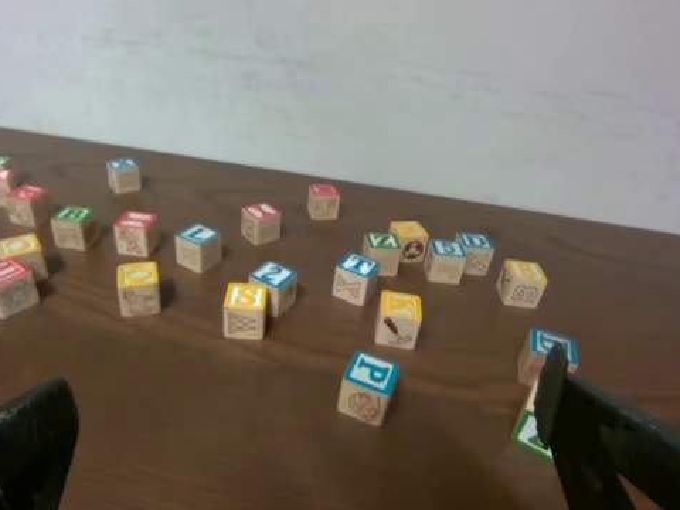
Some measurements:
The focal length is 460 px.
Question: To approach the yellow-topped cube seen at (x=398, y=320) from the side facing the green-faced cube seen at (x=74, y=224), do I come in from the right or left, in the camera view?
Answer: left

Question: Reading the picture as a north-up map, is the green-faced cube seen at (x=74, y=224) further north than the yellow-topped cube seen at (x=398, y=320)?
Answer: yes

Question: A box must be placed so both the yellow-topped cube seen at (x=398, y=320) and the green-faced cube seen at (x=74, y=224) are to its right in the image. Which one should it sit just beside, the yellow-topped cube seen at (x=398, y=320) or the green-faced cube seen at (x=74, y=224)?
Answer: the green-faced cube

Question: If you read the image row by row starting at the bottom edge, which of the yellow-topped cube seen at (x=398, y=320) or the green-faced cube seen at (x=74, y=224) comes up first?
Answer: the yellow-topped cube

